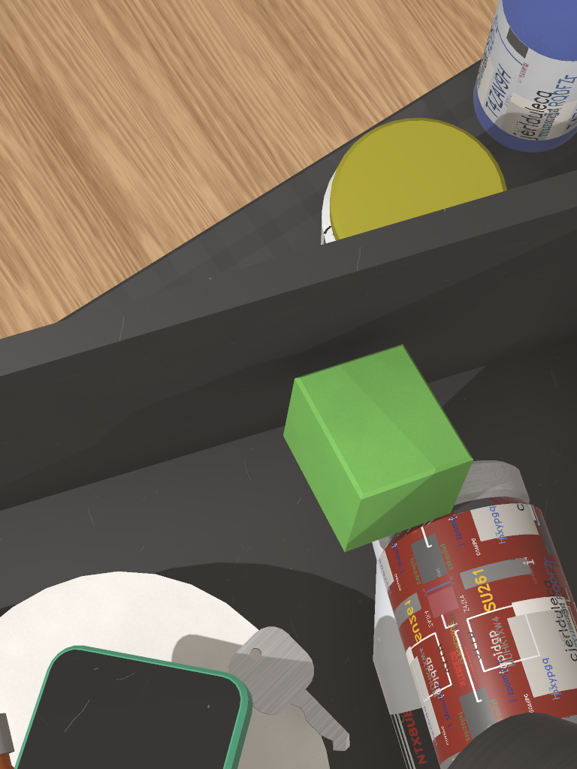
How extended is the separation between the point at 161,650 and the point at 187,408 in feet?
0.304

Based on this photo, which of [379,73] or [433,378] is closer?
[433,378]

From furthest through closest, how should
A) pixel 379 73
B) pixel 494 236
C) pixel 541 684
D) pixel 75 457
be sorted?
pixel 379 73
pixel 75 457
pixel 541 684
pixel 494 236

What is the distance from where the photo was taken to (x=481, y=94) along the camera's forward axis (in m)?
0.618

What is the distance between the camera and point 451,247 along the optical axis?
40.1cm

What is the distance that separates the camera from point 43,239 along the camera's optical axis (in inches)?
58.77

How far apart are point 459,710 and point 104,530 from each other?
20.3 cm

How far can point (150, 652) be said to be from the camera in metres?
0.509

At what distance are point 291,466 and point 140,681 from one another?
0.649ft

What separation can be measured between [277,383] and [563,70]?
0.582 ft

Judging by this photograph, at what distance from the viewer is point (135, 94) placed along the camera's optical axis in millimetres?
1527

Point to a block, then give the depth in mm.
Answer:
(375, 446), 449 mm

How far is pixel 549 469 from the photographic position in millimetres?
600

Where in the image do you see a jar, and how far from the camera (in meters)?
[483,611], 0.465 meters

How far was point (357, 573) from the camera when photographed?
0.592m

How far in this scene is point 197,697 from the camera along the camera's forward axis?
16.19 inches

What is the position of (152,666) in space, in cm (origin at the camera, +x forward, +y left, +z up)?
(42.0, 4.3, -8.9)

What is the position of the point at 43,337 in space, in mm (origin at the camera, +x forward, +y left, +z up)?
(392, 72, 14)

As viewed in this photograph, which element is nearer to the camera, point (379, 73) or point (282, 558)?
point (282, 558)
